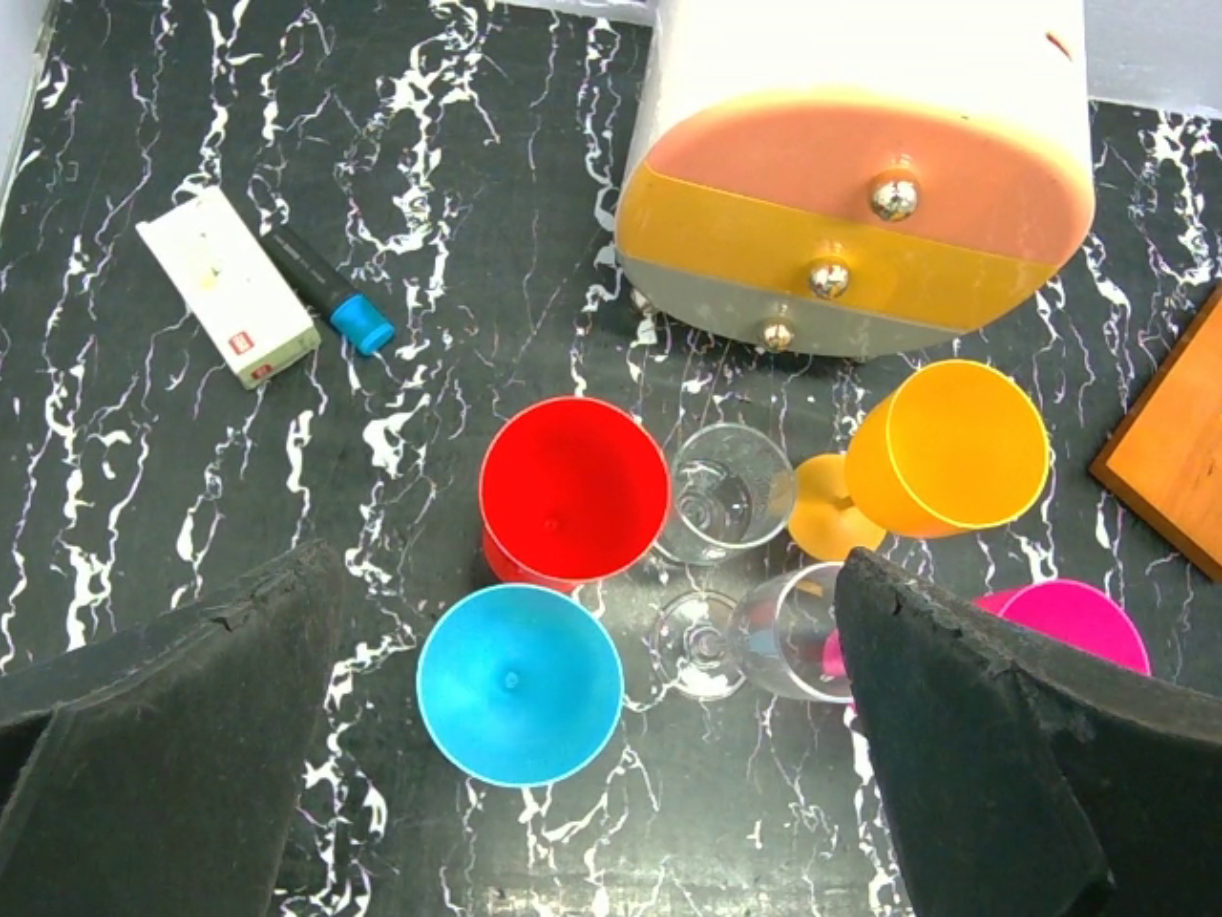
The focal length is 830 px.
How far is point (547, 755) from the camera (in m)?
0.349
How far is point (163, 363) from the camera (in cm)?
51.5
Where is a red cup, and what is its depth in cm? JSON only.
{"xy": [571, 469], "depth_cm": 42.3}
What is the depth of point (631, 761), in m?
0.496
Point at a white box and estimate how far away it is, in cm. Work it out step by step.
Pixel: (247, 306)
Edge pixels: (179, 207), (285, 365)
Span in the image = sqrt((285 - 179)^2 + (365 - 207)^2) = 190 px
Physical span: about 11.7 cm
Distance = focal length * physical span / span in the image = 830 * 11.7 / 190 = 51.1 cm
